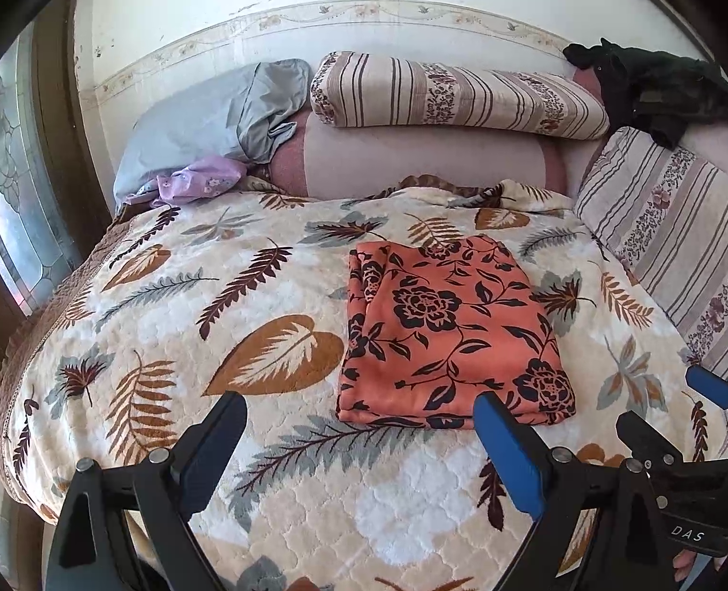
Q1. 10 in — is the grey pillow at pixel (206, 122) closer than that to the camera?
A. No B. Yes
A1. A

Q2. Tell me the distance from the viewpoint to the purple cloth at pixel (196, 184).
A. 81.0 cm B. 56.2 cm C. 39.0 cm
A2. B

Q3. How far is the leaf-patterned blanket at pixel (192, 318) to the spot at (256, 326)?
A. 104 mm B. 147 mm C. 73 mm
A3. A

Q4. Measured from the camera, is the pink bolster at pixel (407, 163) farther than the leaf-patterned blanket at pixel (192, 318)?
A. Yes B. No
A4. A

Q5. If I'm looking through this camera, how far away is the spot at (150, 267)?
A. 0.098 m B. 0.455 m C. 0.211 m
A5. B

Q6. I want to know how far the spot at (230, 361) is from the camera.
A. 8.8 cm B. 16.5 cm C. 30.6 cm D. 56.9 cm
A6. C

